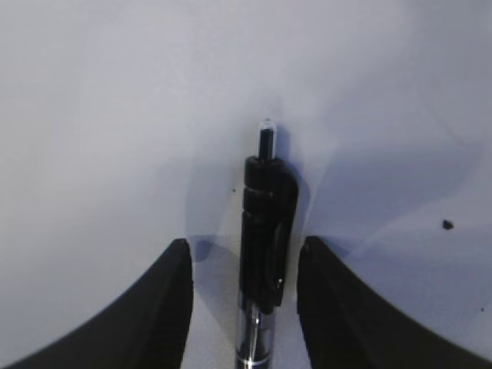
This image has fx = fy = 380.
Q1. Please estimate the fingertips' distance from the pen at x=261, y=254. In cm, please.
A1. The gap from the gripper tips to the pen at x=261, y=254 is around 0.9 cm.

